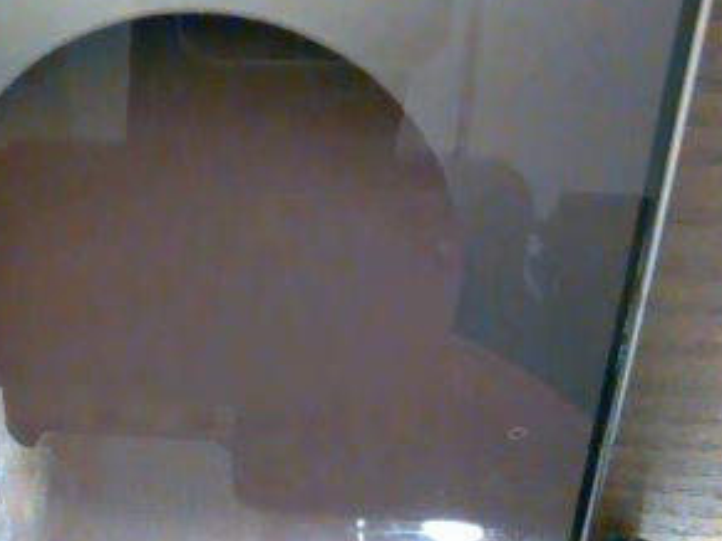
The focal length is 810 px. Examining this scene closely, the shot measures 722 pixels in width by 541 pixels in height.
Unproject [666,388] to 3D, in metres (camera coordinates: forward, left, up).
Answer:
(0.092, -0.032, -0.013)

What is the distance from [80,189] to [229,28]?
0.78 inches

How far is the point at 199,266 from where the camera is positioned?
7.6 cm

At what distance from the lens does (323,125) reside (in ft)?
0.24

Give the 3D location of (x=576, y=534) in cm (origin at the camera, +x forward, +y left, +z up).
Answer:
(9.6, -2.4, -3.0)

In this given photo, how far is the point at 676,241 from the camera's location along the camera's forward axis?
0.09 metres

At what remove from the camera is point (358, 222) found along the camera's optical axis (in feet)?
0.25

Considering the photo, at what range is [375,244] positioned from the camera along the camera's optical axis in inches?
3.09

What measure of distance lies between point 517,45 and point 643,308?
1.23 inches

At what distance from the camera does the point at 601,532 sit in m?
0.10

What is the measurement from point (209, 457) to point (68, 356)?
19 mm

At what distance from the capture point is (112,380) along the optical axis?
3.13 inches

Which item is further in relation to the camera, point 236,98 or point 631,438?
point 631,438

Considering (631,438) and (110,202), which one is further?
(631,438)

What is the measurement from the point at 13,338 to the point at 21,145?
20 millimetres

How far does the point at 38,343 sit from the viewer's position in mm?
77

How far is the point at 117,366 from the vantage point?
7.9 cm

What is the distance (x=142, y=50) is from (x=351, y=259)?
0.03 m

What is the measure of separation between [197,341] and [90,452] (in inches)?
0.70

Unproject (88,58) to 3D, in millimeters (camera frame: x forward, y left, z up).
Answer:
(67, 24, 18)

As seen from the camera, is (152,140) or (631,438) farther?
(631,438)
